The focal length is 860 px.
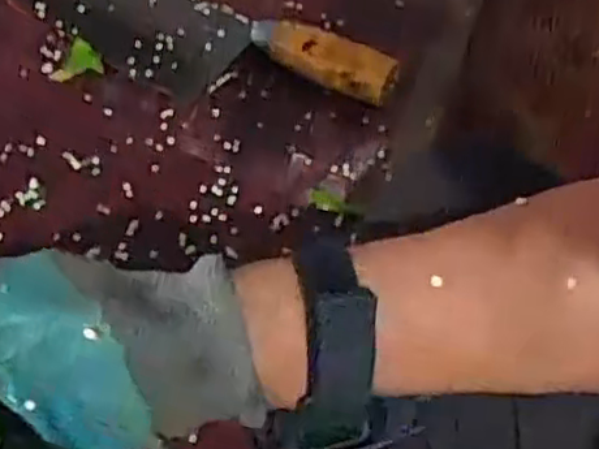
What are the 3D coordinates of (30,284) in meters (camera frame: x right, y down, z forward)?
(-0.090, 0.020, 0.281)

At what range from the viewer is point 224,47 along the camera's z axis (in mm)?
564

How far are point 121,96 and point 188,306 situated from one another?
0.293m

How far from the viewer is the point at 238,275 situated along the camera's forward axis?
294 mm

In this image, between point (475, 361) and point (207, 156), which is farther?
point (207, 156)

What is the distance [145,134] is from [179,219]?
66 mm

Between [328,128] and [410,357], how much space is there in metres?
0.266

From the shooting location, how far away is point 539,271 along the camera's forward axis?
309mm

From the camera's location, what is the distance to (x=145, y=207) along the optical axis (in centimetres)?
50.2

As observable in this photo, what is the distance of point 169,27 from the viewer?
1.860 ft

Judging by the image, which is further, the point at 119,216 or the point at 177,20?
the point at 177,20

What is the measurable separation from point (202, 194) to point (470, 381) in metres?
0.238

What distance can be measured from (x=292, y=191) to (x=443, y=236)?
20.9 centimetres

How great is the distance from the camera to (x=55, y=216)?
0.493m

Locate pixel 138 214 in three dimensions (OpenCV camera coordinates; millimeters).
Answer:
(-94, -6, 500)

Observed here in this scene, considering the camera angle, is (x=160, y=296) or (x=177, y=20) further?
(x=177, y=20)

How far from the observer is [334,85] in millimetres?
554

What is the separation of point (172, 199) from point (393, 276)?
0.756ft

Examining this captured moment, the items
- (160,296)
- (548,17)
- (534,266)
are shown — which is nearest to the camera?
(160,296)

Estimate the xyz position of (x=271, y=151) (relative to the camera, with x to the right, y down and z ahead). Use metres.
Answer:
(-0.018, -0.045, 0.534)

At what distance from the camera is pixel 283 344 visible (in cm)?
29.3

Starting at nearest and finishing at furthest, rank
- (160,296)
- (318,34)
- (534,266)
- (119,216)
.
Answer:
(160,296) < (534,266) < (119,216) < (318,34)

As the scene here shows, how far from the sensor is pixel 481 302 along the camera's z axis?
307 millimetres
